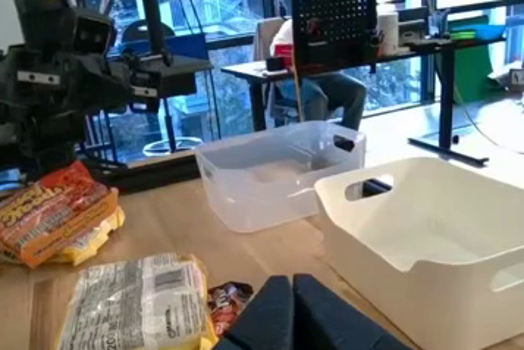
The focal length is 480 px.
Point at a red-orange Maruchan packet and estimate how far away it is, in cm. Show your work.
Location: (50, 212)
Edge pixels: (3, 243), (101, 184)
Size in the image = sqrt((101 - 3)**2 + (243 - 184)**2) = 114 px
Physical size ~ 12.7 cm
Depth = focal length * physical size / size in the image = 480 * 12.7 / 114 = 53.5 cm
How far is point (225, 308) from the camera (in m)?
0.362
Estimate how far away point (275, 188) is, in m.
0.574
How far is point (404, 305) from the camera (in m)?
0.348
